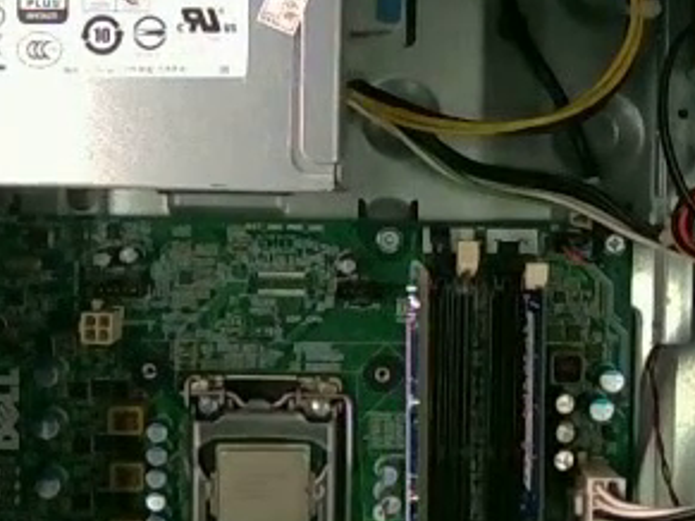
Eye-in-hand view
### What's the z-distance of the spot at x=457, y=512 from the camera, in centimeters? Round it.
30 cm

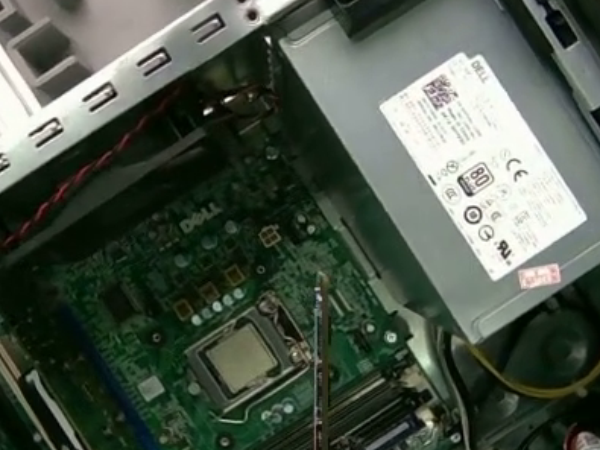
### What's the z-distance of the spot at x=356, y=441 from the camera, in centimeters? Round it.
35 cm

